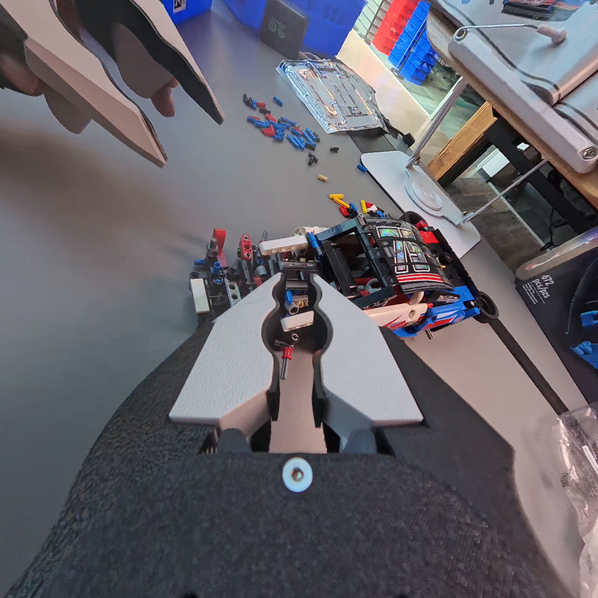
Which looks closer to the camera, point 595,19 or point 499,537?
point 499,537

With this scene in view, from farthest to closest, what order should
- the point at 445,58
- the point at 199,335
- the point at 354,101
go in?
the point at 354,101 > the point at 445,58 > the point at 199,335

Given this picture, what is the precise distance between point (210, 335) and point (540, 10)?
44.5cm

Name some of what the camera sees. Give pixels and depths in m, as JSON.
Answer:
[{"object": "silvery sticker sheet", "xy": [336, 97], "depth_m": 0.444}, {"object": "wooden bench", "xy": [466, 135], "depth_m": 2.037}]

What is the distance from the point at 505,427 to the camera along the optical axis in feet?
0.842

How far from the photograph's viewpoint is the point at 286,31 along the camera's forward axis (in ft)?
1.479

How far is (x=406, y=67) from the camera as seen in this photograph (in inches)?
152.05

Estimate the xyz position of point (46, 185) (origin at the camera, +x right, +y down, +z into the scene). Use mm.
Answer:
(-183, -82, 181)

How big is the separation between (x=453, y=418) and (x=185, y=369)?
7.5cm

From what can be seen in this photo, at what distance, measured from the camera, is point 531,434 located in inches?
10.52

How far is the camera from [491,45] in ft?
0.911

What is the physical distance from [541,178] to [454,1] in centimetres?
141.6

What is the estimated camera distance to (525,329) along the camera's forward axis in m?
0.368

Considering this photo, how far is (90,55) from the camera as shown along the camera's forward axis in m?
0.125

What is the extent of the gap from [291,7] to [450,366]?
0.623m

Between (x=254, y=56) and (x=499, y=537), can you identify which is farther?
(x=254, y=56)

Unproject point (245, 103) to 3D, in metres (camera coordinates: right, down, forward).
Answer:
(-0.074, -0.268, 0.344)

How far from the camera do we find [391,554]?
40mm
